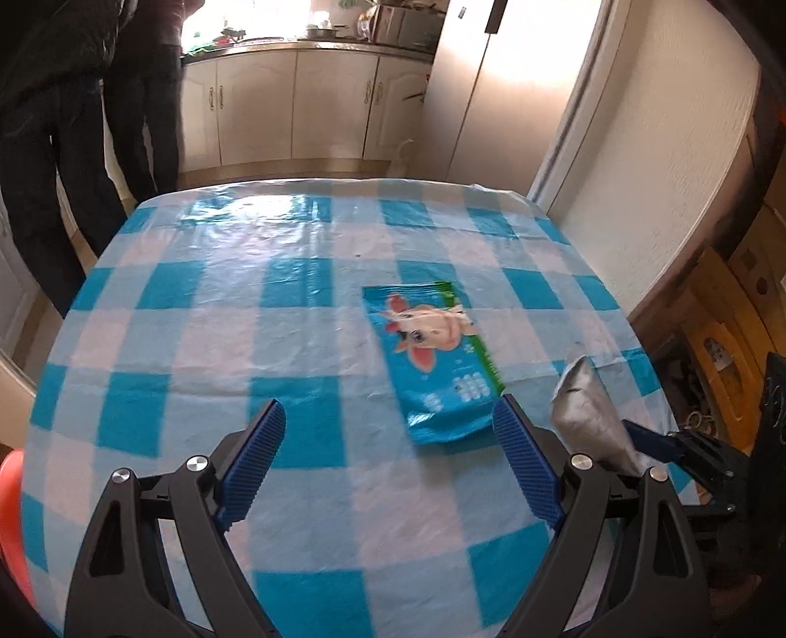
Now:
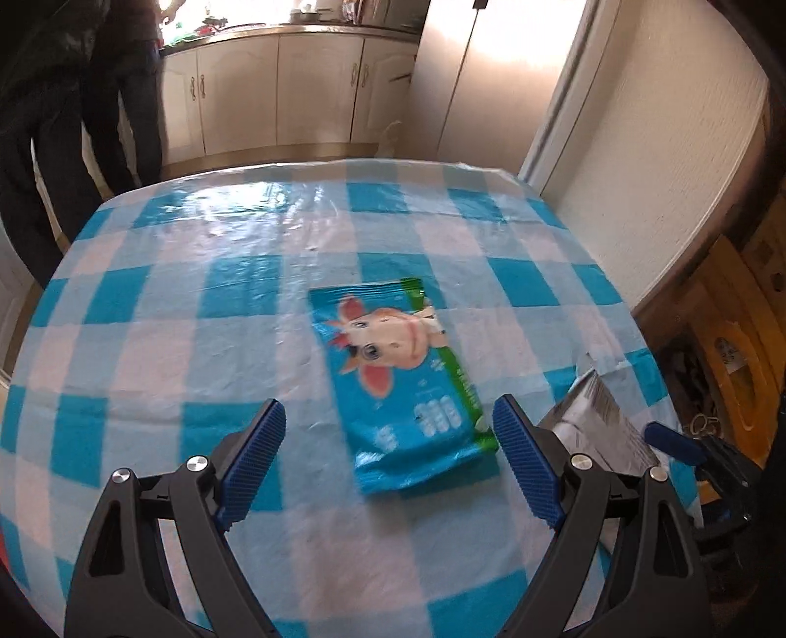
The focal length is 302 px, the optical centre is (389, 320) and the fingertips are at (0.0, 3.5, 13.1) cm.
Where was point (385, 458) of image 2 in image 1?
[433, 418]
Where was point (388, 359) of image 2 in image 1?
[431, 342]
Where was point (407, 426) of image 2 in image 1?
[449, 393]
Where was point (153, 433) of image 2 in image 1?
[219, 404]
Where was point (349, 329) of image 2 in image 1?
[398, 319]
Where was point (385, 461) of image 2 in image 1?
[433, 420]
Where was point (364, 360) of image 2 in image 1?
[412, 343]
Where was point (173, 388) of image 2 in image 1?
[241, 365]
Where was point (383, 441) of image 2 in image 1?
[431, 404]
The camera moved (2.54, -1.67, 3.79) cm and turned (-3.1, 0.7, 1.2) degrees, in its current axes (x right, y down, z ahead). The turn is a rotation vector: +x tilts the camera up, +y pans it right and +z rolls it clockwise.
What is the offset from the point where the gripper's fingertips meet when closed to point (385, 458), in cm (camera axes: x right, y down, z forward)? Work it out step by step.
In image 1: (433, 418)
Lens distortion: small
Corrected for the turn = (433, 418) rotated by (3.1, -0.7, -1.2) degrees = (430, 399)
Parallax in y = 399 - 458 = -59 px
Pixels from centre = 399 - 320 = 79 px
Depth = (focal length · move down - pixels from centre · move ahead) / parallax = (302 · (-1.67) - 79 · 3.79) / (-59) = (-504.34 - 299.41) / (-59) = -803.75 / (-59) = 13.6 cm
Right of the camera ≈ -0.2 cm
Down from the camera ≈ 6.7 cm
From the fingertips = (right, down, depth) - fingertips = (-0.2, 6.7, 13.6) - (0.0, 3.5, 13.1) = (-0.2, 3.2, 0.5) cm
Would the fingertips close on that exact spot? no
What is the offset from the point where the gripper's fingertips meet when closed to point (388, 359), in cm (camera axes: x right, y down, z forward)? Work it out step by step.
In image 1: (431, 342)
Lens distortion: small
Corrected for the turn = (431, 342) rotated by (3.1, -0.7, -1.2) degrees = (427, 325)
Parallax in x = 427 - 388 = 39 px
Pixels from centre = 427 - 389 = 38 px
Depth = (focal length · move right - pixels from centre · move ahead) / parallax = (302 · 2.54 - 38 · 3.79) / 39 = (767.08 - 144.02) / 39 = 623.06 / 39 = 16.0 cm
Right of the camera = (x - centre x) · depth / focal length = (388 - 389) · 16.0 / 302 = -0.1 cm
Down from the camera = (y - centre y) · depth / focal length = (359 - 320) · 16.0 / 302 = 2.1 cm
From the fingertips = (right, down, depth) - fingertips = (-0.1, 2.1, 16.0) - (0.0, 3.5, 13.1) = (-0.1, -1.4, 2.9) cm
Would the fingertips close on that exact spot? no
